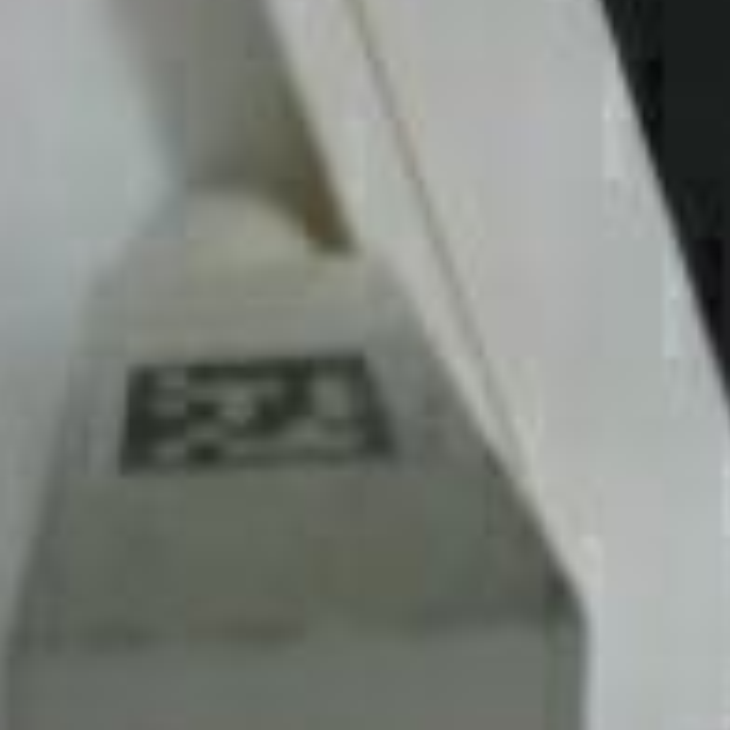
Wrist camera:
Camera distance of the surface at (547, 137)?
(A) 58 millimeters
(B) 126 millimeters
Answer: B
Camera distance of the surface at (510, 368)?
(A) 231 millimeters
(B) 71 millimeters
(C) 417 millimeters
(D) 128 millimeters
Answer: D
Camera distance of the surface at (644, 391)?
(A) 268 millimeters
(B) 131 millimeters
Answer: B
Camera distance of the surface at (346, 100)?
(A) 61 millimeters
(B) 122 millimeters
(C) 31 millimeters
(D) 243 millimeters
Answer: B
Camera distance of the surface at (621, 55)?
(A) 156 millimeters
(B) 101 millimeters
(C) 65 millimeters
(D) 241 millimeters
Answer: A
